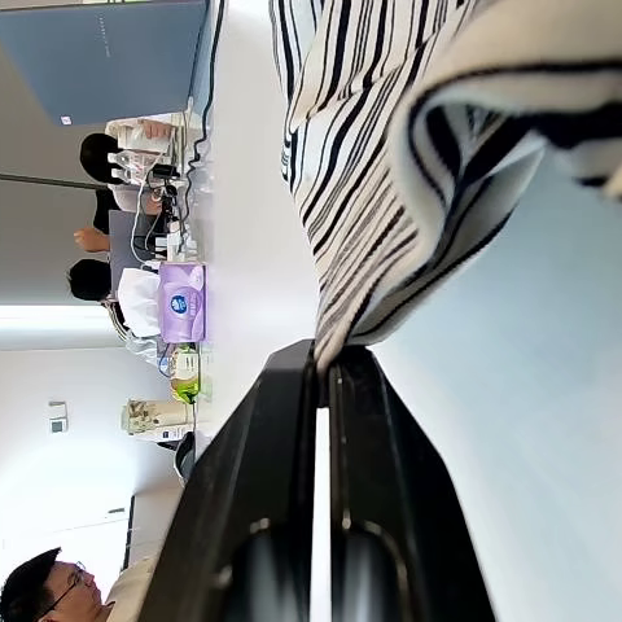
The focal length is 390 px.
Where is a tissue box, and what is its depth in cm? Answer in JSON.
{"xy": [182, 292], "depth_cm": 64.0}
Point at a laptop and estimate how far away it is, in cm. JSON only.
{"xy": [97, 64], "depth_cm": 52.7}
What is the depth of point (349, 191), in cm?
12.6
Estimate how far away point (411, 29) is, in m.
0.118
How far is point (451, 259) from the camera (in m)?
0.078
